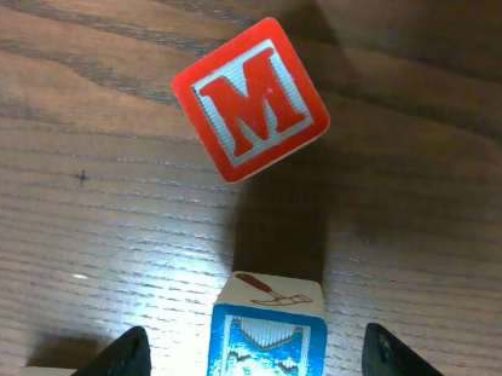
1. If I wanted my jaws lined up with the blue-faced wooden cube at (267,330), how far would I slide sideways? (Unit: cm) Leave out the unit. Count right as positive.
0.5
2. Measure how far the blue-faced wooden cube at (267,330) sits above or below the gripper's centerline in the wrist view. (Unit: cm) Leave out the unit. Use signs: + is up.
0.2
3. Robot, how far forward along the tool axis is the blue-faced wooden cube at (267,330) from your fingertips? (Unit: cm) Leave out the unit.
0.8
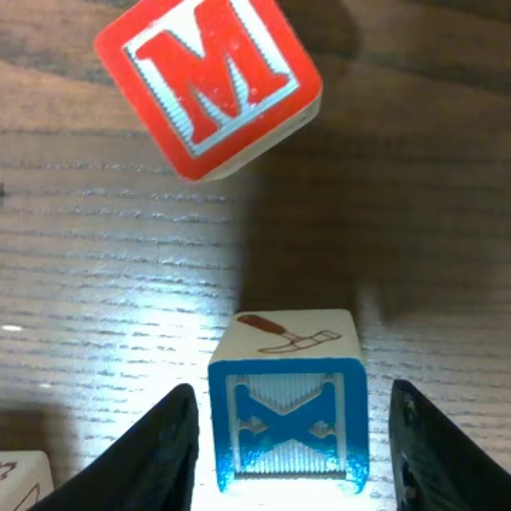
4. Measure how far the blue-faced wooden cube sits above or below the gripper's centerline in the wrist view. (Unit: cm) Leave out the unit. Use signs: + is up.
1.7
